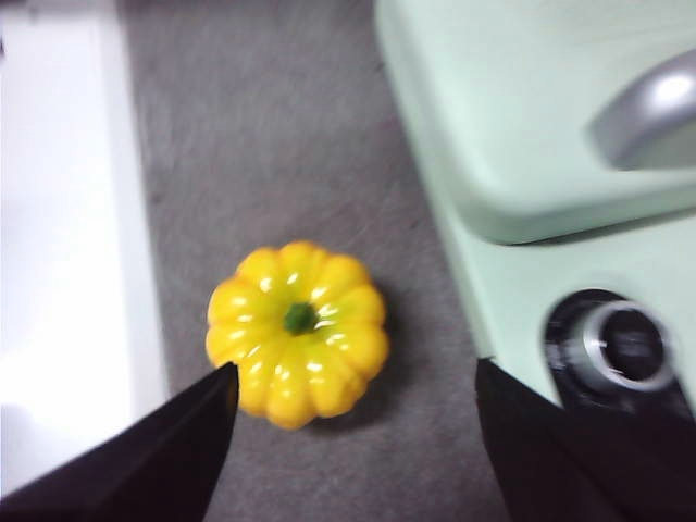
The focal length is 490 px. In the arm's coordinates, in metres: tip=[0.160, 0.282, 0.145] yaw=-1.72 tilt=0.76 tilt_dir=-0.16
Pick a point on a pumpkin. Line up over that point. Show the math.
Pumpkin: pixel (298, 330)
Going straight down, the gripper lands at: (354, 418)
Gap right in the image ≈ -0.024 m
Gap up in the image ≈ 0.031 m
Image right, in the arm's axes = (cos(yaw), sin(yaw)) = (cos(-1.72), sin(-1.72)) = (-0.149, -0.989)
Image up, in the arm's axes = (-sin(yaw), cos(yaw)) = (0.989, -0.149)
Move = gap right · image right + gap up · image up = -0.024 · (-0.149, -0.989) + 0.031 · (0.989, -0.149) = (0.034, 0.019) m
New position = tip + move = (0.160, 0.282) + (0.034, 0.019) = (0.194, 0.301) m
Length of the move = √(0.034² + 0.019²) = 0.039 m
Lined up to begin with (within 0.02 m)? 0.039 ≥ 0.02, so no
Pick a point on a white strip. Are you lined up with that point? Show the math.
White strip: pixel (54, 250)
Going straight down, the gripper lands at: (354, 418)
Gap right in the image ≈ -0.161 m
Gap up in the image ≈ 0.085 m
Image right, in the arm's axes = (cos(yaw), sin(yaw)) = (cos(-1.72), sin(-1.72)) = (-0.149, -0.989)
Image up, in the arm's axes = (-sin(yaw), cos(yaw)) = (0.989, -0.149)
Move = gap right · image right + gap up · image up = -0.161 · (-0.149, -0.989) + 0.085 · (0.989, -0.149) = (0.108, 0.147) m
New position = tip + move = (0.160, 0.282) + (0.108, 0.147) = (0.268, 0.429) m
Length of the move = √(0.108² + 0.147²) = 0.182 m
Lined up (within 0.02 m)? 0.182 ≥ 0.02, so no
